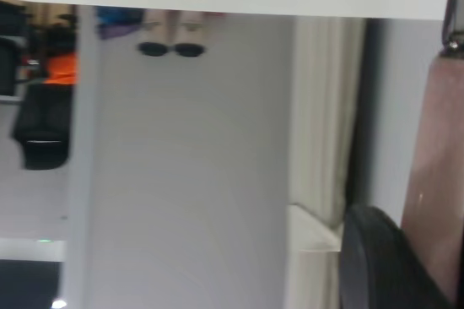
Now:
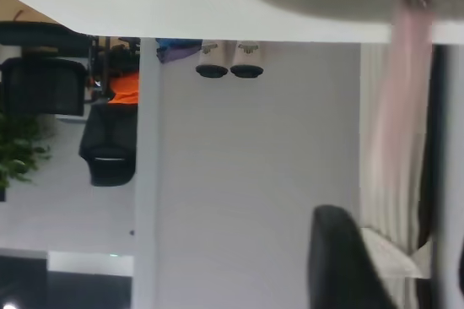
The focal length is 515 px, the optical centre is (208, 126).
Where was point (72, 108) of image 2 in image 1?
[5, 88]
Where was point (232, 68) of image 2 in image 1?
[174, 46]
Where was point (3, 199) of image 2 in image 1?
out of view
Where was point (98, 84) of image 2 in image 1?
[32, 62]
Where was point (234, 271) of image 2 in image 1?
[170, 253]
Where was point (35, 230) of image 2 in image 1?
out of view
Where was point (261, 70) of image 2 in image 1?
[203, 49]
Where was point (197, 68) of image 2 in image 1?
[139, 46]
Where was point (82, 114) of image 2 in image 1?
[14, 94]
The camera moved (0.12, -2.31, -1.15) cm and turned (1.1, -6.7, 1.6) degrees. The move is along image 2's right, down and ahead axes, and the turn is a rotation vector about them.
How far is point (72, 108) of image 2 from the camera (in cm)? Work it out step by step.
Match in image 1: (5, 88)
Lens distortion: small
With the camera's turn undone = (5, 88) rotated by (-1.1, 6.7, -1.6) degrees = (71, 104)
Shift in y = 104 - 108 = -4 px, too small to triangulate
Depth by eye ≈ 278.0 cm
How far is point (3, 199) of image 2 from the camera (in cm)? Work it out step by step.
Match in image 1: out of view, so can't triangulate
Depth by eye ≈ 386.9 cm
